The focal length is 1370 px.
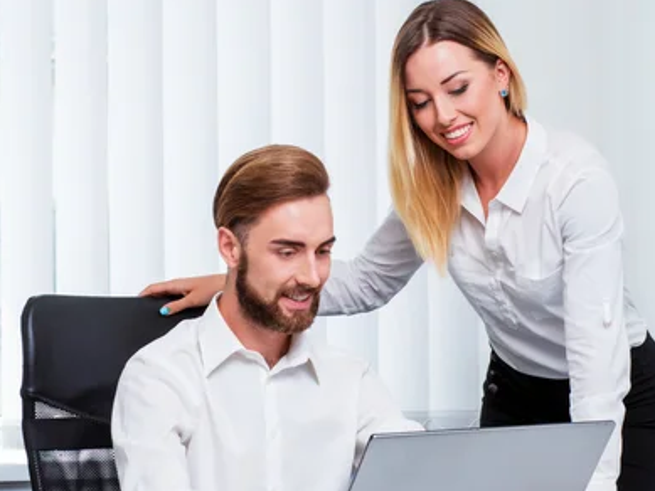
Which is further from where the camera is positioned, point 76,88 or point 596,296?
point 76,88

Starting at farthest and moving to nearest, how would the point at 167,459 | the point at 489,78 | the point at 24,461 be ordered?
the point at 24,461
the point at 489,78
the point at 167,459

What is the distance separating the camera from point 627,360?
6.75ft

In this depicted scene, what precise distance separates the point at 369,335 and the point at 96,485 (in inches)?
44.8

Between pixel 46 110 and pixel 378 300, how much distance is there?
2.75 feet

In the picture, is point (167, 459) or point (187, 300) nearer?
point (167, 459)

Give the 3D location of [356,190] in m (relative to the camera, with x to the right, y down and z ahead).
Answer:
(0.06, -0.12, 3.08)

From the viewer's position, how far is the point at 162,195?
290 centimetres

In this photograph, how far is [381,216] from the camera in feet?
10.2

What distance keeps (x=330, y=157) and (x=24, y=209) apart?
690mm

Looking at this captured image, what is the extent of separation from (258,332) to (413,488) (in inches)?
20.5

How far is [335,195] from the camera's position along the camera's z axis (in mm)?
3073

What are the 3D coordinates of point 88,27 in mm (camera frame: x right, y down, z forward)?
(-500, -456, 2867)

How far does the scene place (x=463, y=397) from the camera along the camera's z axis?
3122 mm

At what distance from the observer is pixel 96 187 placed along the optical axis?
9.36 feet

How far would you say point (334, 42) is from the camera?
10.1 ft

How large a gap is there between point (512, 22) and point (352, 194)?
576mm

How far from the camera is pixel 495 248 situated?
217 cm

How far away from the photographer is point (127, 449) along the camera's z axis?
5.76 ft

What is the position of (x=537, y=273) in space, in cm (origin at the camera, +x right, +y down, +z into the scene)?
(33, 4, 215)

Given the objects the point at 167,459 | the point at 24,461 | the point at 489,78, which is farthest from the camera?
the point at 24,461

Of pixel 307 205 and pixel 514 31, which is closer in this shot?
pixel 307 205

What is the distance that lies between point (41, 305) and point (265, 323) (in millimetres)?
384
